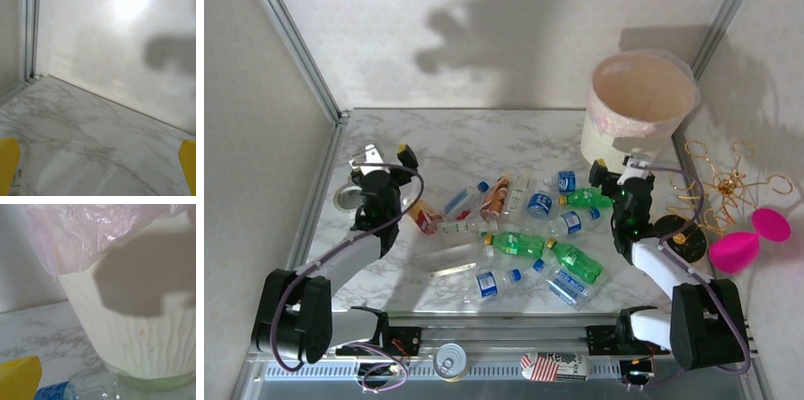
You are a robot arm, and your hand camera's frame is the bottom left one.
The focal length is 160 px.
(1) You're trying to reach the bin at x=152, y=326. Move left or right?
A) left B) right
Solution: B
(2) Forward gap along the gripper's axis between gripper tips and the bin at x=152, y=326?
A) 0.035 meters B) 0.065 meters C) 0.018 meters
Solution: B
